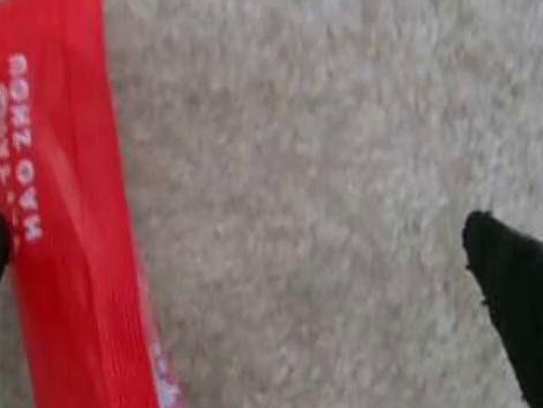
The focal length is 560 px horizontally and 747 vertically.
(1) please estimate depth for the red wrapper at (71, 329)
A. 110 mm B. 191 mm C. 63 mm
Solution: A
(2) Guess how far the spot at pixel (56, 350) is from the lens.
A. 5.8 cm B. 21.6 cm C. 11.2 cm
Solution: C
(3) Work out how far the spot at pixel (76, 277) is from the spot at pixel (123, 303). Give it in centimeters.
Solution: 1.0 cm.
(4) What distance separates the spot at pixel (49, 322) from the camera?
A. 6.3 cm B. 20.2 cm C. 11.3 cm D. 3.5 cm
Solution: C
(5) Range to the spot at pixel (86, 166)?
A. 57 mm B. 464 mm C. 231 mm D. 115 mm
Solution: D
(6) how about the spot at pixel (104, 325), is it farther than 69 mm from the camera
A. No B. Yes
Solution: B
